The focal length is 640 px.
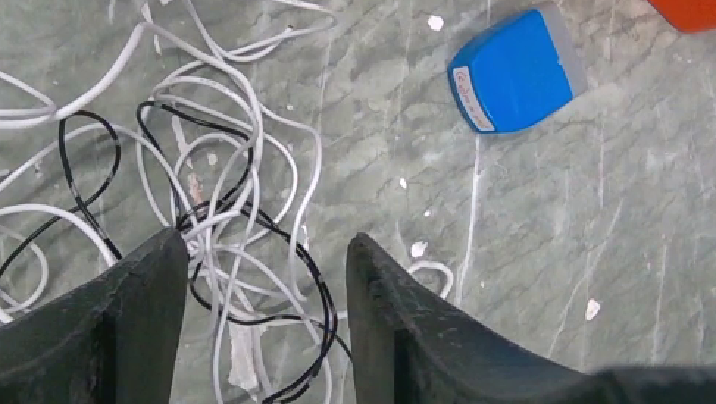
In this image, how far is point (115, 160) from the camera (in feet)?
0.64

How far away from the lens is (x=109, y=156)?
0.21 metres

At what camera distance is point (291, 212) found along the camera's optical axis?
0.24 metres

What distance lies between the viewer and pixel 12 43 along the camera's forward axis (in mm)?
189

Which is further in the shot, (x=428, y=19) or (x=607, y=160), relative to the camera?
(x=607, y=160)

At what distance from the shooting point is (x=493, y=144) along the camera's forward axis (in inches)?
11.28

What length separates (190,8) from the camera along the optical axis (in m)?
0.21

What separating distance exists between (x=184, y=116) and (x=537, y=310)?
0.19m

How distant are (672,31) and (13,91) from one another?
31.3cm

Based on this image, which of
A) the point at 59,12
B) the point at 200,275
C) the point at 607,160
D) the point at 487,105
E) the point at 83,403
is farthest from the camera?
the point at 607,160

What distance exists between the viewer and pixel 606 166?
12.65 inches

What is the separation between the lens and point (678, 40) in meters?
0.34

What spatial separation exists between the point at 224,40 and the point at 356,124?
0.06m

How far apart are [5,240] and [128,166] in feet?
0.15

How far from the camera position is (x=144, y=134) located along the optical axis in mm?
212

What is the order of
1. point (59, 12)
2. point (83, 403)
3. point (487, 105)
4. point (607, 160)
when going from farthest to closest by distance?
point (607, 160) → point (487, 105) → point (59, 12) → point (83, 403)

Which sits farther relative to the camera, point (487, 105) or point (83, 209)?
point (487, 105)

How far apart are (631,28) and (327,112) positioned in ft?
0.57

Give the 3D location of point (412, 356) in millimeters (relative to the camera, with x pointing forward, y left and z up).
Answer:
(81, -6, -19)

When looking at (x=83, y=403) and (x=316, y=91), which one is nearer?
(x=83, y=403)

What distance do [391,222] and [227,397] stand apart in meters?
0.09

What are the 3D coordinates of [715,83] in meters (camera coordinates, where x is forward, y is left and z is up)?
(0.356, -0.190, 0.064)

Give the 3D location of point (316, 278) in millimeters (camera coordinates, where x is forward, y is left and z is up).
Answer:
(247, 17, -29)
